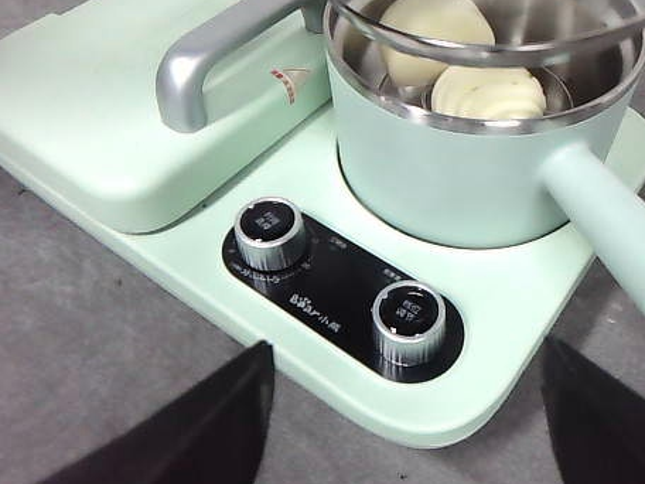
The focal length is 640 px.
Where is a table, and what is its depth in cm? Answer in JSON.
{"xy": [57, 338], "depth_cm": 34.9}
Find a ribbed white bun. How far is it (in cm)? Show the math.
Location: (492, 94)
Edge pixels: (433, 92), (545, 97)
Apparent span = sqrt((545 - 433)^2 + (97 - 92)^2) = 112 px
Real span: about 5.6 cm
Depth = focal length * real span / apparent span = 640 * 5.6 / 112 = 32.0 cm
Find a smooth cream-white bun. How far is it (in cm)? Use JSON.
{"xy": [436, 21], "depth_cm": 33.6}
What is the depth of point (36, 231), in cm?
39.8
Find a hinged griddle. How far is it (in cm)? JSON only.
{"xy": [113, 96], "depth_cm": 34.8}
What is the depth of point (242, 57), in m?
0.352
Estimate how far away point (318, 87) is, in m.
0.383
